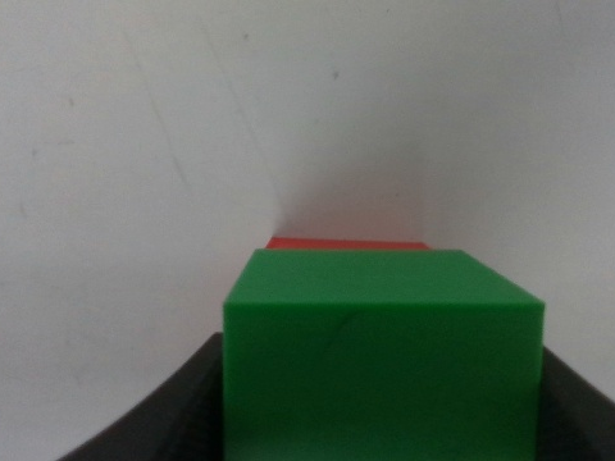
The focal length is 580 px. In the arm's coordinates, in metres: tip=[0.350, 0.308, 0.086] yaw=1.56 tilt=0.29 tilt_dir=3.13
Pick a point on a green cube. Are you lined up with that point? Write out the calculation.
Green cube: at (381, 352)
Spot straight below the gripper: (367, 383)
Offset right in the picture ≈ 0.001 m
Offset up in the picture ≈ 0.012 m
Picture right, in the arm's axes = (cos(yaw), sin(yaw)) = (cos(1.56), sin(1.56)) = (0.011, 1.000)
Picture up, in the arm's axes = (-sin(yaw), cos(yaw)) = (-1.000, 0.011)
Move = offset right × picture right + offset up × picture up = 0.001 × (0.011, 1.000) + 0.012 × (-1.000, 0.011) = (-0.012, 0.001) m
Target = tip + move = (0.350, 0.308) + (-0.012, 0.001) = (0.338, 0.309) m
Distance to move = √((-0.012)² + 0.001²) = 0.012 m
Lined up (within 0.02 m)? 0.012 < 0.02, so yes
